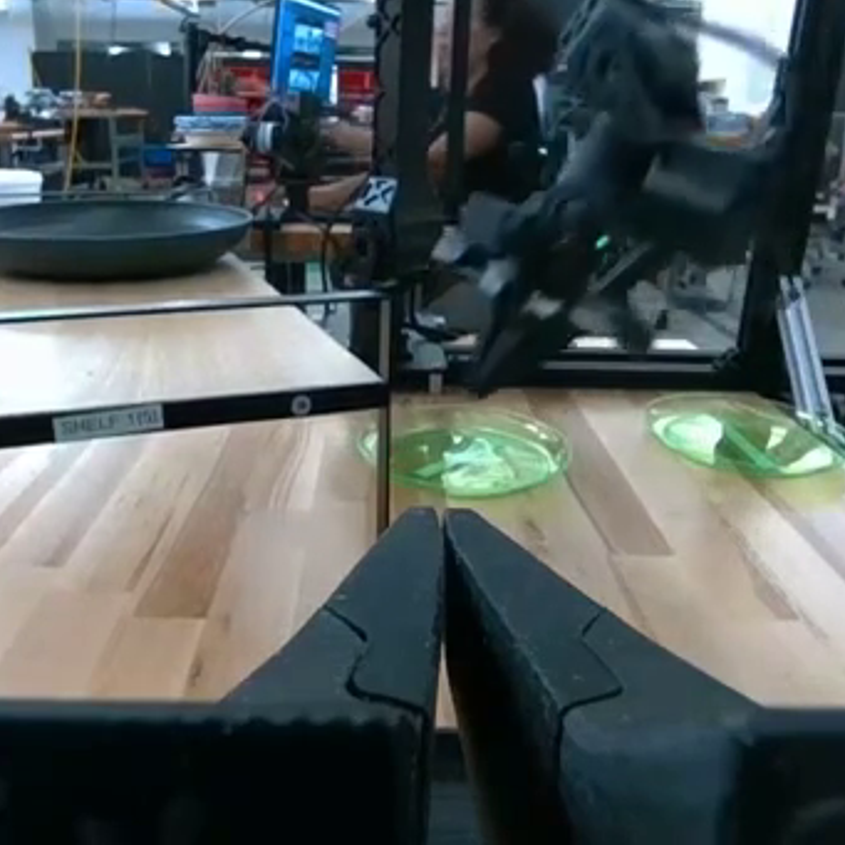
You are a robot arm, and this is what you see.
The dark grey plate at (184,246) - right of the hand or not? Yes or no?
no
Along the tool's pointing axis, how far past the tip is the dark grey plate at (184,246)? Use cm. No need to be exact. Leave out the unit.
36
